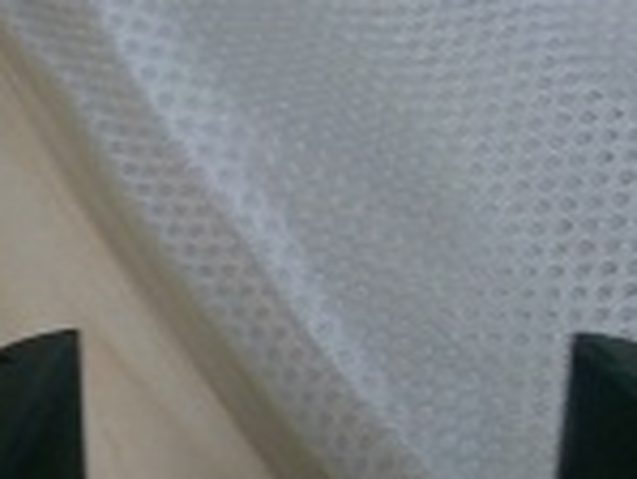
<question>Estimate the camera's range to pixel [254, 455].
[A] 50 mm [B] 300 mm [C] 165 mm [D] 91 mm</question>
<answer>[C] 165 mm</answer>
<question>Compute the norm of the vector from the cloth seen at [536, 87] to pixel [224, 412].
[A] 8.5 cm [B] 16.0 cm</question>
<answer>[A] 8.5 cm</answer>
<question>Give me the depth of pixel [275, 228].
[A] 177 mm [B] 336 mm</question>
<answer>[A] 177 mm</answer>
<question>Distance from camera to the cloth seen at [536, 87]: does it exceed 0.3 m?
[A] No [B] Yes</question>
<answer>[A] No</answer>
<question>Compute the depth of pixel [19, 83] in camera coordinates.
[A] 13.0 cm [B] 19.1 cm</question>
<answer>[B] 19.1 cm</answer>
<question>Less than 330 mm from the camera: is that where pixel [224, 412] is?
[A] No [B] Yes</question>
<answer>[B] Yes</answer>
